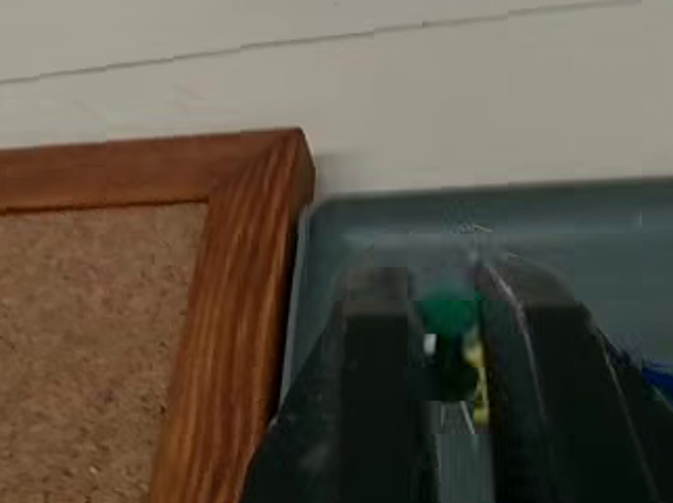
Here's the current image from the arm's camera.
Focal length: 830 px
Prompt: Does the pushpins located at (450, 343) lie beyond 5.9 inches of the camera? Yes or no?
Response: No

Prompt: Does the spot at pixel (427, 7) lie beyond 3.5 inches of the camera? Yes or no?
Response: Yes

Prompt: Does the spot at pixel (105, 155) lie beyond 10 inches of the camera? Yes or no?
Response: No

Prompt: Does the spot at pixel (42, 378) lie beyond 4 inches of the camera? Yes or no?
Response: Yes

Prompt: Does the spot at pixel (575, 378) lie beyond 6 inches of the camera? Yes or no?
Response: No

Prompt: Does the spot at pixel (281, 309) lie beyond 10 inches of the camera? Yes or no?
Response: No

